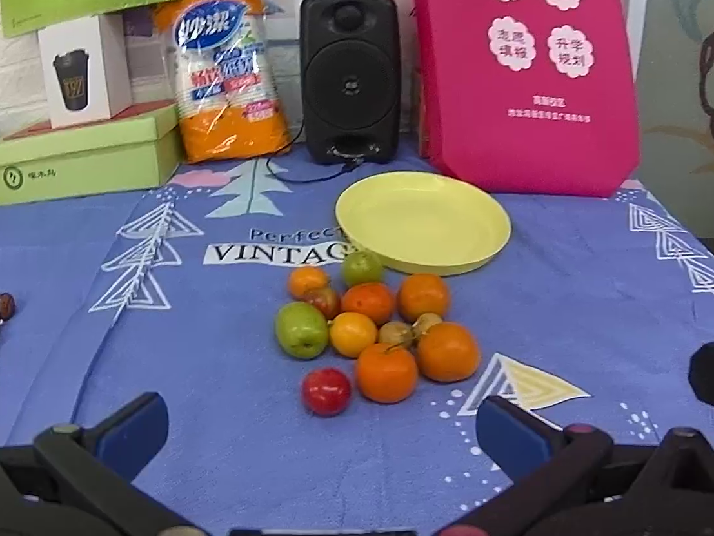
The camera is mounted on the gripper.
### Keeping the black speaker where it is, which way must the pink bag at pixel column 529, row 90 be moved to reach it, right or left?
left

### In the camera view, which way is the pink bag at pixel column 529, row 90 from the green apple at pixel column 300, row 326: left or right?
right

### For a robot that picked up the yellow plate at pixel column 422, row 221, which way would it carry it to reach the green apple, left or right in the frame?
left

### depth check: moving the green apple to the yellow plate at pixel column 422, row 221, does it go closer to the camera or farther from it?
farther

